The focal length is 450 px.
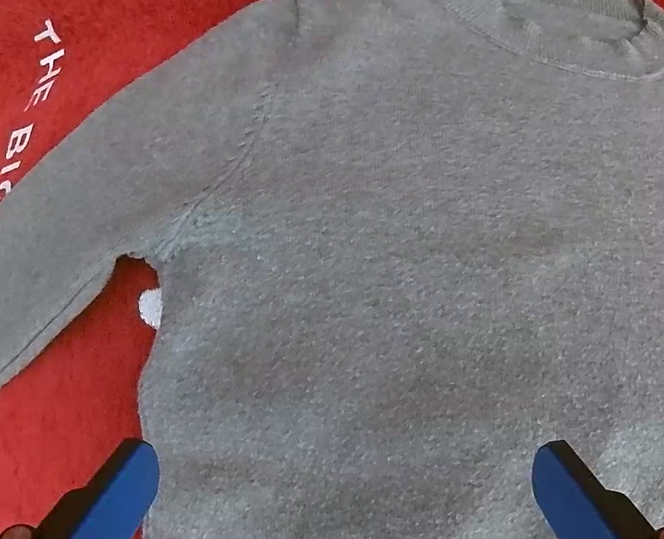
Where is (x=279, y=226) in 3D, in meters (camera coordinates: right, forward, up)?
(-0.024, 0.209, 0.020)

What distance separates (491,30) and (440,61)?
0.045 m

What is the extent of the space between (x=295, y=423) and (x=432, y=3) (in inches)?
9.72

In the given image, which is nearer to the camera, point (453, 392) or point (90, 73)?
point (453, 392)

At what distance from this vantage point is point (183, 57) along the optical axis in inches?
9.80

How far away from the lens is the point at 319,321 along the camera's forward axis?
0.195 m

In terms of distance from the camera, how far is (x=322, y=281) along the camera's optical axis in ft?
0.657

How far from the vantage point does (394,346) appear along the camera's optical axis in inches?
7.51

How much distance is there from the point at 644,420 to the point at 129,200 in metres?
0.279

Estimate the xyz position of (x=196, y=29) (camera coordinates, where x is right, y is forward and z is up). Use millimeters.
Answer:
(-101, 293, 182)

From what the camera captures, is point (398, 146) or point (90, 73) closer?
point (398, 146)

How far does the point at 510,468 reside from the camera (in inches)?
6.61

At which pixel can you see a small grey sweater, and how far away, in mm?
[447, 266], 197 mm

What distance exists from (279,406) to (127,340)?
0.333 ft

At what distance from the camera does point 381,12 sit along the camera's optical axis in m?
0.236

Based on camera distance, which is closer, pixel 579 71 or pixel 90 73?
pixel 579 71

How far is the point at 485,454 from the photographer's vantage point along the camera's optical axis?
17.2 cm

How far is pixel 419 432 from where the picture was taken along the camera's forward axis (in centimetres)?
17.9
